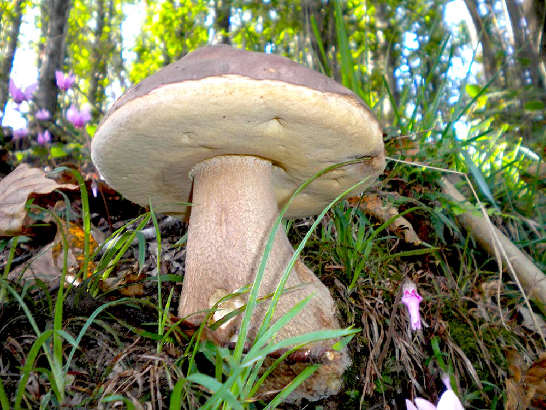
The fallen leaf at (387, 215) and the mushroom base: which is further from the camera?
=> The fallen leaf.
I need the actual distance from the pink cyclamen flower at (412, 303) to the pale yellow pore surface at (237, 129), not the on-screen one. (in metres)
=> 0.100 meters.
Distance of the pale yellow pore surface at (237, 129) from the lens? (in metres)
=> 0.178 meters.
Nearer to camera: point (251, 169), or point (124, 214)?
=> Point (251, 169).
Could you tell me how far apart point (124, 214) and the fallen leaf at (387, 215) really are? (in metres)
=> 0.157 meters.
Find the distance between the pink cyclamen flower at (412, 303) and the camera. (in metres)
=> 0.194 meters.
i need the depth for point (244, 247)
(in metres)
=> 0.194 meters.
